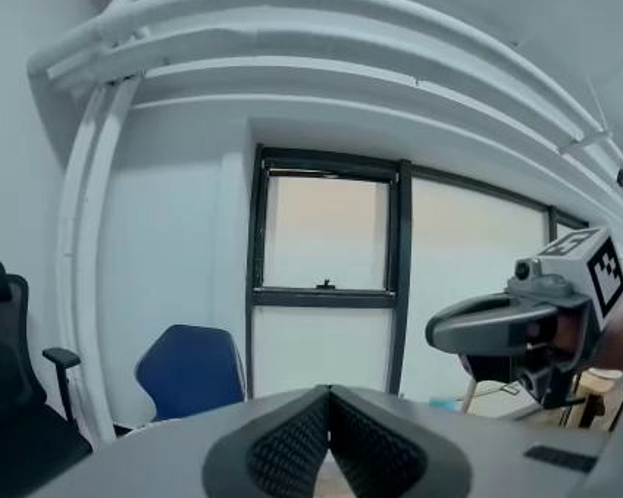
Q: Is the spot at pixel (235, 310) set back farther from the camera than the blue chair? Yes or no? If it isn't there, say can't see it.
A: Yes
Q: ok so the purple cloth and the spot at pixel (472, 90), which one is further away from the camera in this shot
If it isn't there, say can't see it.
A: can't see it
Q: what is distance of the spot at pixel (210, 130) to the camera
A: Roughly 102.5 centimeters from the viewpoint.
